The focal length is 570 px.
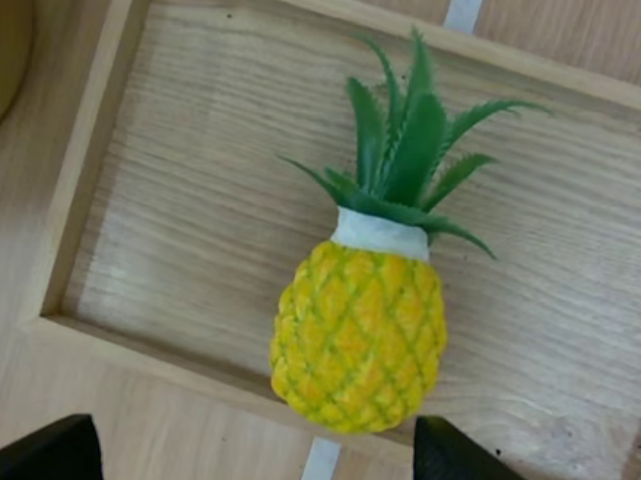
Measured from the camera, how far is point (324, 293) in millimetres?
177

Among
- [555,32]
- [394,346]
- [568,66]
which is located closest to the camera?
[394,346]

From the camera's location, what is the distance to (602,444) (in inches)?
8.56

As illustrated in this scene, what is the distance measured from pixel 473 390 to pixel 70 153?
18.5cm

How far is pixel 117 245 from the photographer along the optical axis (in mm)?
237

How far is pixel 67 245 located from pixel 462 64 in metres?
0.172

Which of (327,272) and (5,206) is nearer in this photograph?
(327,272)

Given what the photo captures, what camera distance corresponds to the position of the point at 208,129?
23.6 cm

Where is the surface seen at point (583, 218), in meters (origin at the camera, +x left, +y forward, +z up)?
(-0.102, 0.221, 0.008)

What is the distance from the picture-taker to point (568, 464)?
21.8 cm

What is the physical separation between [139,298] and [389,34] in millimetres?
144

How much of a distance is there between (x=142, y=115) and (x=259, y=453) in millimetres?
151

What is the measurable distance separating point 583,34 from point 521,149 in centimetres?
5.4

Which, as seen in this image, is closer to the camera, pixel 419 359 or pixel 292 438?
pixel 419 359

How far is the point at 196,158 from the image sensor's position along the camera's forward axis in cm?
23.6

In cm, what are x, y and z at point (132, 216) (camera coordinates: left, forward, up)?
(7.9, 23.7, 0.9)

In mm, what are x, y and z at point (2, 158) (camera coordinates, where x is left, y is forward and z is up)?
(141, 252, 36)

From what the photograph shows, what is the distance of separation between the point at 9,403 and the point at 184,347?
90mm

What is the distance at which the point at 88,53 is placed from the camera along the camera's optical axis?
0.250 meters

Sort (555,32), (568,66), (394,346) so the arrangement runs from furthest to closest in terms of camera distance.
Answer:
(555,32), (568,66), (394,346)

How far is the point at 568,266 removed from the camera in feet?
0.725

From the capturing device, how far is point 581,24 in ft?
0.760

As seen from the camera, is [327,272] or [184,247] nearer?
[327,272]
